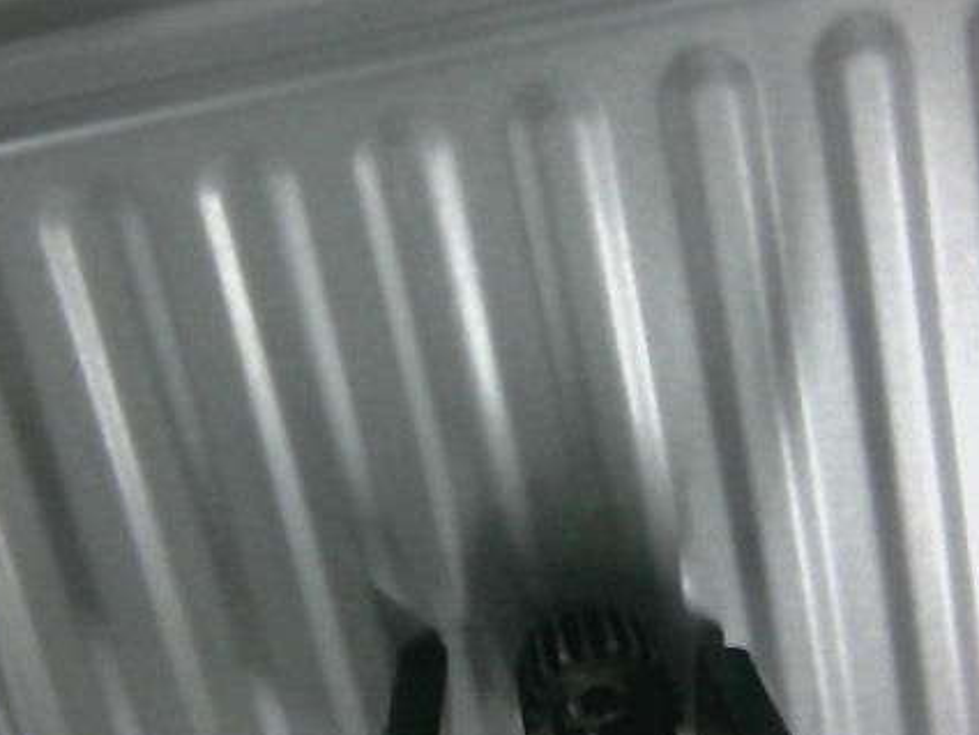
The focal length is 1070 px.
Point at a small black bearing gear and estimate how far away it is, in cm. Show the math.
Position in the image: (597, 696)
Edges: (524, 720), (668, 672)
Span in pixels = √((668 − 524)² + (720 − 672)²) = 152 px
Physical span ≈ 2.1 cm
Depth = focal length × physical span ÷ span in pixels = 1070 × 2.1 ÷ 152 = 14.8 cm
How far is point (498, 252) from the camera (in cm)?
14.3
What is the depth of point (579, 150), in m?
0.141
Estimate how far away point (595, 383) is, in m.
0.148
